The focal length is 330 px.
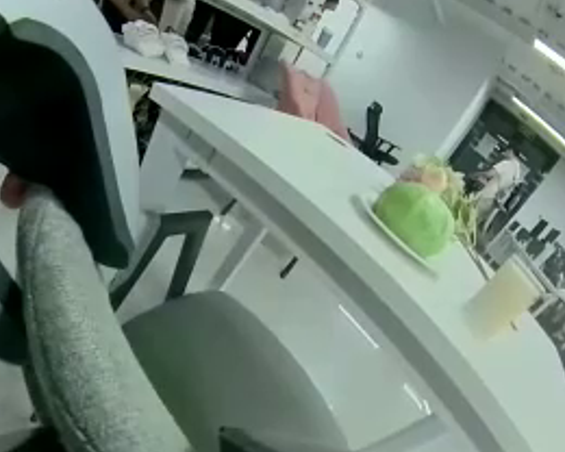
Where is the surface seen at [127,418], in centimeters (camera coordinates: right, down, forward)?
(-3.5, 4.9, 6.6)

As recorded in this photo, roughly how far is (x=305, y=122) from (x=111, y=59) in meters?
0.736

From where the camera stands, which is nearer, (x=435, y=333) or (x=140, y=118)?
(x=435, y=333)

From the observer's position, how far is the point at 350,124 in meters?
5.748

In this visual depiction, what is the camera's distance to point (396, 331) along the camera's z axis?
342 mm

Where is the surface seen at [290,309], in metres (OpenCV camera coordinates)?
(0.048, 0.392, 1.577)

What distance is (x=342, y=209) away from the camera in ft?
1.290

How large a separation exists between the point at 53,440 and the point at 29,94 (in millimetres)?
114

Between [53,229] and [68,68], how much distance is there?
52mm

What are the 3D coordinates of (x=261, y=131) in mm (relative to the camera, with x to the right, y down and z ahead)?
(-26, -140, 496)

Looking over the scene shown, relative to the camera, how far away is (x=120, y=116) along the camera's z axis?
10.3 cm

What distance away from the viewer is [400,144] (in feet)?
18.185

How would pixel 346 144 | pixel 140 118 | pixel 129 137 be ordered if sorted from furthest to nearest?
pixel 140 118
pixel 346 144
pixel 129 137

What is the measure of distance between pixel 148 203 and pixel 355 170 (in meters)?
0.378

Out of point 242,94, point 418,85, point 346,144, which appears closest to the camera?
point 346,144

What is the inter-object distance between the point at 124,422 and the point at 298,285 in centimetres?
174.1

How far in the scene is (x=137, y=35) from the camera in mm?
1163

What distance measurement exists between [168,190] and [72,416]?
49.5 cm

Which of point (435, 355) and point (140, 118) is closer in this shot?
point (435, 355)

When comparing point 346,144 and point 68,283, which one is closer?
point 68,283

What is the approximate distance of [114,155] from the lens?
0.332ft

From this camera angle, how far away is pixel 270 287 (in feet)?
5.313

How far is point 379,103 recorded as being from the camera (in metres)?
5.502
